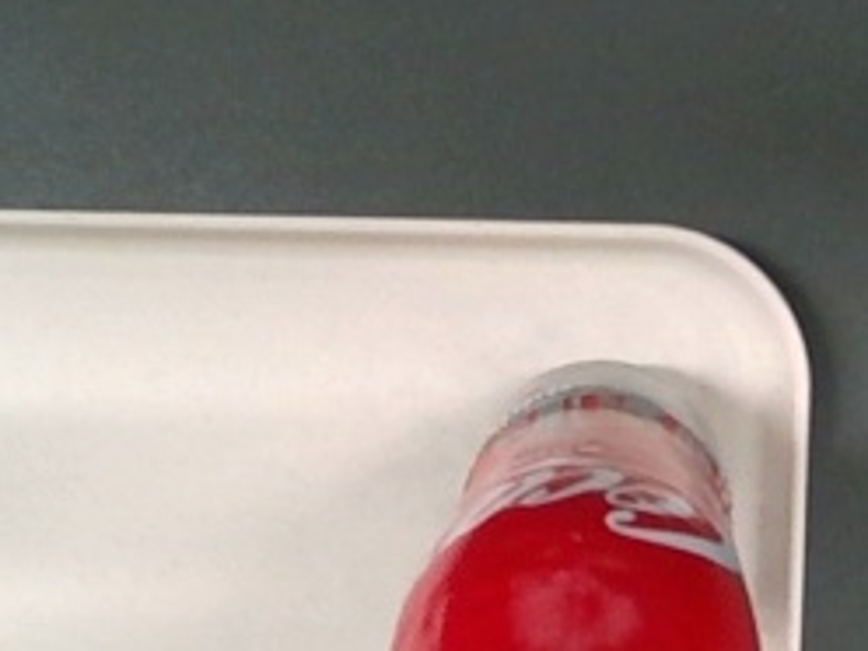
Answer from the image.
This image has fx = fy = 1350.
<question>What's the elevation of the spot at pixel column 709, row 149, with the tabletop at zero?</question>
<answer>0.0 inches</answer>
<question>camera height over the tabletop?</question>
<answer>11.5 inches</answer>
